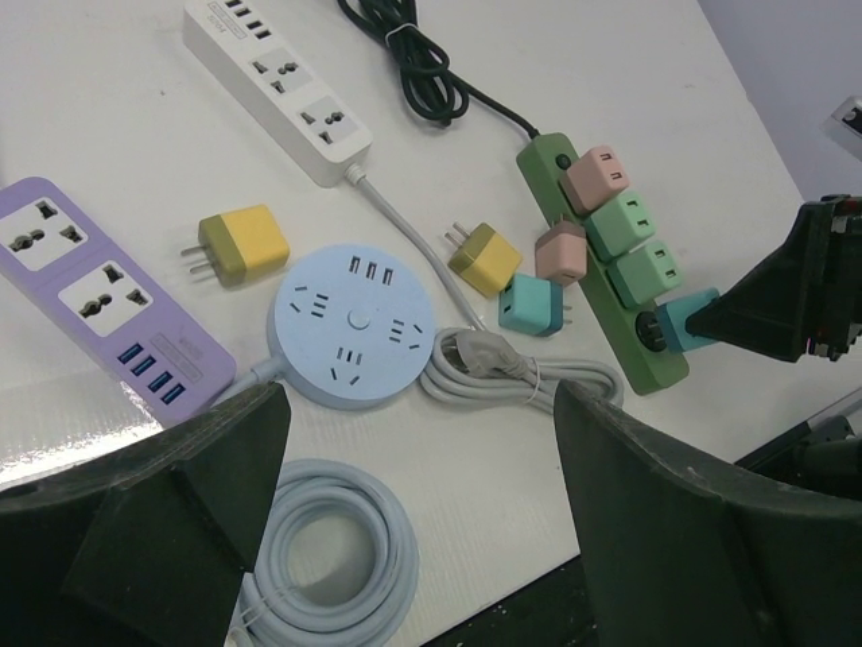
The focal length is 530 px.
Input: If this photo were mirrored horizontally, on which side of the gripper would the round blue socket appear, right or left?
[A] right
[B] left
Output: A
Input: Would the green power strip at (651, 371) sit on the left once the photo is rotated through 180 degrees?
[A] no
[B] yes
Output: B
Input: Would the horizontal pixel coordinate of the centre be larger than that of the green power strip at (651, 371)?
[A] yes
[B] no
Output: B
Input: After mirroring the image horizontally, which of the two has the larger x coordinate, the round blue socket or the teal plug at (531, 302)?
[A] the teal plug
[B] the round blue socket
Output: B
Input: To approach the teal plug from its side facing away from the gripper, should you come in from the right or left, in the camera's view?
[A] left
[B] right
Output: B
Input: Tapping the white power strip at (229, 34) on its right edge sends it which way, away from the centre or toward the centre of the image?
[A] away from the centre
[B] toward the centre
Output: A
